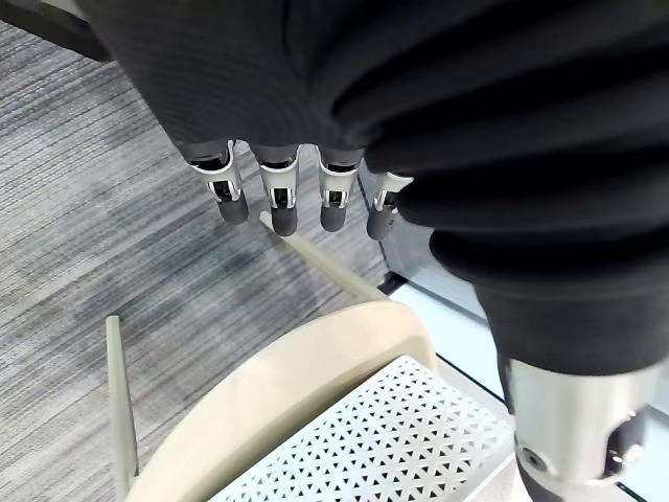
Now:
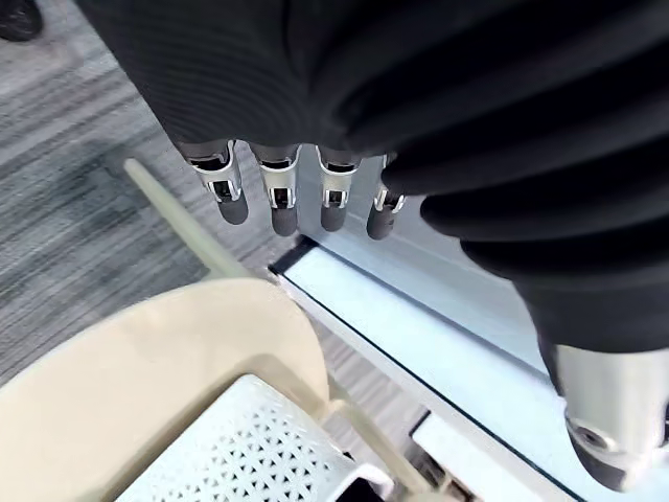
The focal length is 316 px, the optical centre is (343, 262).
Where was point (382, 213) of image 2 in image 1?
on the gripper
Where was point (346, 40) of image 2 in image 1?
on the gripper
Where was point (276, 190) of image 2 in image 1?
on the gripper
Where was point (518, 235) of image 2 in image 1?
on the gripper
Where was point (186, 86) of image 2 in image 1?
on the gripper
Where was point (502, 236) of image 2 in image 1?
on the gripper
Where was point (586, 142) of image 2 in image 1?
on the gripper
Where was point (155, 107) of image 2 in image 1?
on the gripper
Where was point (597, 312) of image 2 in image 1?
on the gripper
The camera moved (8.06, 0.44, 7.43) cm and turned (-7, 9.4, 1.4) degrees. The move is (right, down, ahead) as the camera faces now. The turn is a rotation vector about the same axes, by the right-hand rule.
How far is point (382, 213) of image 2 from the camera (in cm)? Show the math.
In image 1: it moves with the camera, so can't triangulate
Estimated depth ≈ 15.8 cm
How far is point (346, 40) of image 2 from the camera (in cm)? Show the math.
In image 1: it moves with the camera, so can't triangulate
Estimated depth ≈ 4.9 cm
